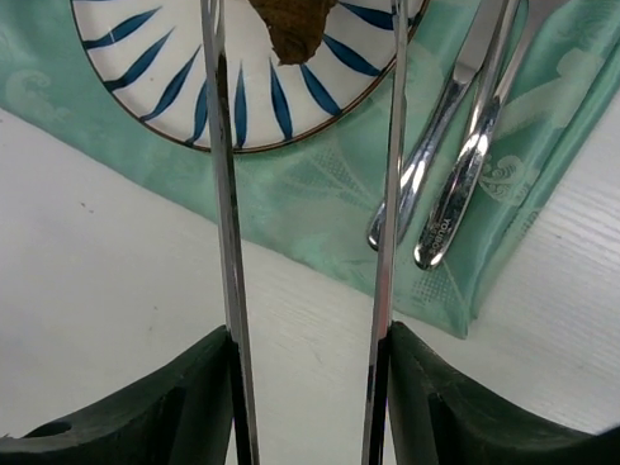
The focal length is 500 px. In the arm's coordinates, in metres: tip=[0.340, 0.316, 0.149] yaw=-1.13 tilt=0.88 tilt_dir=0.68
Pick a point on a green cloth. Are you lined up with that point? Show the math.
Green cloth: at (1, 39)
Where the gripper would land if lowered vertically: (380, 299)
Gap right in the image ≈ -0.223 m
Gap up in the image ≈ 0.155 m
Image right, in the arm's axes = (cos(yaw), sin(yaw)) = (cos(-1.13), sin(-1.13)) = (0.427, -0.904)
Image up, in the arm's axes = (-sin(yaw), cos(yaw)) = (0.904, 0.427)
Move = gap right · image right + gap up · image up = -0.223 · (0.427, -0.904) + 0.155 · (0.904, 0.427) = (0.045, 0.268) m
Target = tip + move = (0.340, 0.316) + (0.045, 0.268) = (0.385, 0.584) m
Length of the move = √(0.045² + 0.268²) = 0.272 m
Lined up (within 0.02 m)? 0.272 ≥ 0.02, so no
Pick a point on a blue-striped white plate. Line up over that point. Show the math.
Blue-striped white plate: at (137, 8)
Where the gripper would land if lowered vertically: (380, 299)
Gap right in the image ≈ -0.128 m
Gap up in the image ≈ 0.160 m
Image right, in the arm's axes = (cos(yaw), sin(yaw)) = (cos(-1.13), sin(-1.13)) = (0.427, -0.904)
Image up, in the arm's axes = (-sin(yaw), cos(yaw)) = (0.904, 0.427)
Move = gap right · image right + gap up · image up = -0.128 · (0.427, -0.904) + 0.160 · (0.904, 0.427) = (0.090, 0.184) m
Target = tip + move = (0.340, 0.316) + (0.090, 0.184) = (0.430, 0.500) m
Length of the move = √(0.090² + 0.184²) = 0.205 m
Already lined up (within 0.02 m)? 0.205 ≥ 0.02, so no
